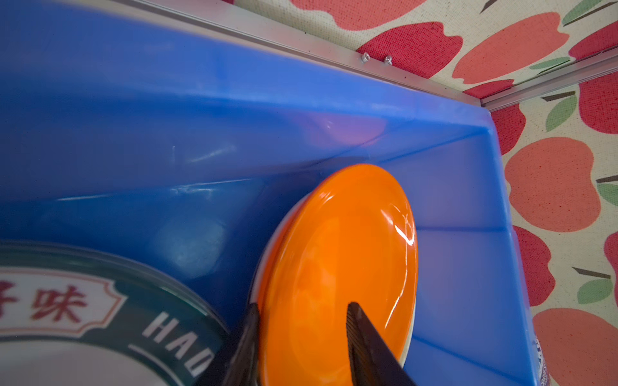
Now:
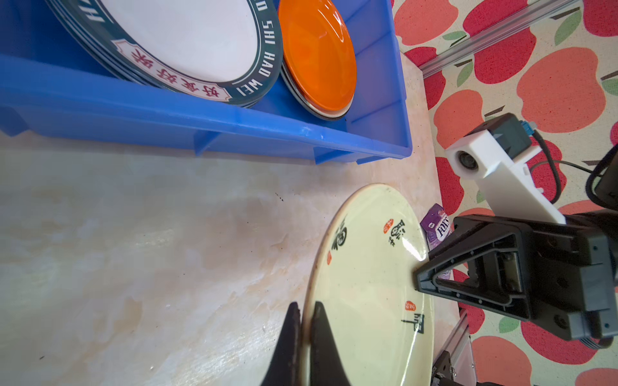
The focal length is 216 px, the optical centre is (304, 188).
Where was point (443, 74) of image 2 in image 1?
[520, 109]
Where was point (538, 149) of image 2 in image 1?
moved
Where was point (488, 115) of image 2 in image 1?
[604, 181]
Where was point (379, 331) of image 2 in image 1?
out of view
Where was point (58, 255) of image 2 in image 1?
out of view
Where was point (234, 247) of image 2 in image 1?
out of view
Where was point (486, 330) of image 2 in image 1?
out of view
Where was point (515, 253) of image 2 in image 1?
out of view
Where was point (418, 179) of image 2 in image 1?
hidden
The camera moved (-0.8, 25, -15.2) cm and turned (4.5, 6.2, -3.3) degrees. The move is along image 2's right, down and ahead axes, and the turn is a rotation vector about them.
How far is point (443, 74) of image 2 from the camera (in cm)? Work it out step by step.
In image 1: (520, 109)
Lens distortion: small, but non-square pixels can throw off triangulation
Depth by eye ≈ 70.5 cm
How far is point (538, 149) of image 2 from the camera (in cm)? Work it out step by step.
In image 1: it moved, so can't triangulate
Depth by eye ≈ 16.6 cm
